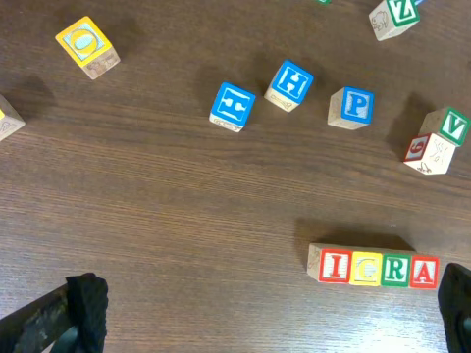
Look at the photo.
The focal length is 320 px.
Question: Panning which way, right or left, would be sensible if you want the block near x=87, y=45 centred in the shot? Return JSON.
Answer: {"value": "left"}

Question: Which of the blue-faced cube near x=292, y=81 or the block near x=87, y=45 does not have the other one to its right, from the camera's view? Return JSON.
Answer: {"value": "the blue-faced cube"}

